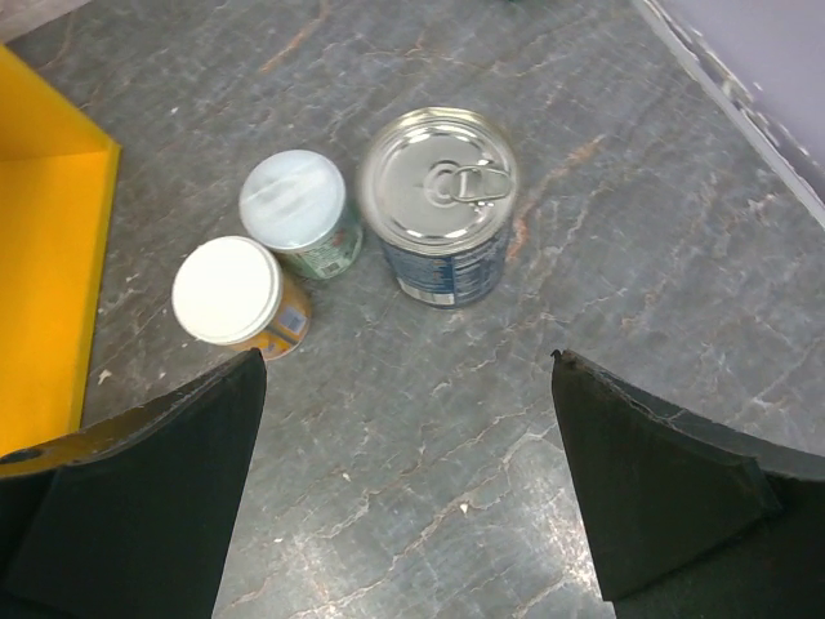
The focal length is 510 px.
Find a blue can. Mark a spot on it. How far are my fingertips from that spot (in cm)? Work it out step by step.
Where the fingertips would meet: at (406, 368), depth ≈ 14.9 cm
Blue can: at (441, 206), depth ≈ 25.7 cm
Forward = object depth - fingertip depth = 25.7 - 14.9 = 10.8 cm
Right of the fingertips ≈ 1.7 cm
Down from the fingertips ≈ -7.0 cm
Total distance = √(forward² + right² + down²) = √(10.8² + 1.7² + (-7.0)²) = 13.0 cm
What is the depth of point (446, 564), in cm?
31.2
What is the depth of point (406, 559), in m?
0.315
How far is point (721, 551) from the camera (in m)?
0.070
